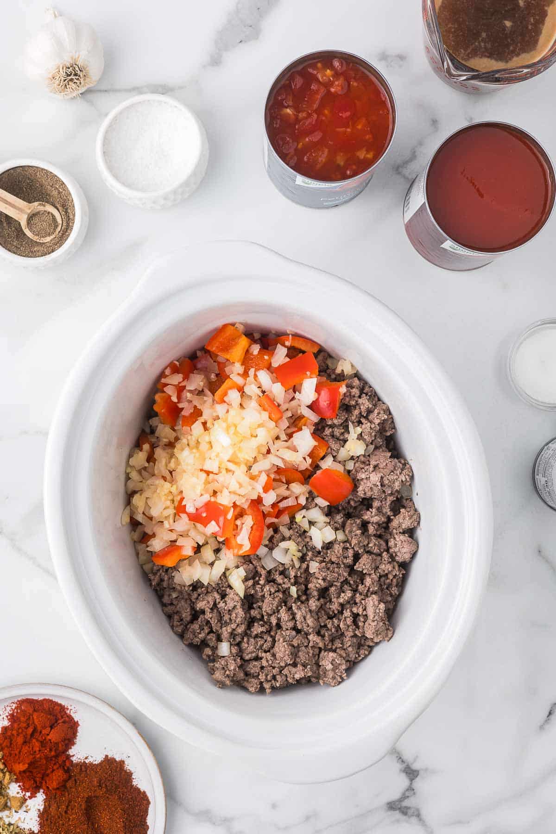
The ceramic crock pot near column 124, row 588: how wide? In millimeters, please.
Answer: 242 mm.
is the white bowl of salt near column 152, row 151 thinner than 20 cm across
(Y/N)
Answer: Y.
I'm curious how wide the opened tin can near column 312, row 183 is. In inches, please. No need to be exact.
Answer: 3 in.
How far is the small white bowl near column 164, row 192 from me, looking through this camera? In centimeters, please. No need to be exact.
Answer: 59 cm.
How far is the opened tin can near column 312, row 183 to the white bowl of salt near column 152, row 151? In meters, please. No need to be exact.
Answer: 0.12 m.
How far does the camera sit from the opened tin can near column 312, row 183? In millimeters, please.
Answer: 544 mm.
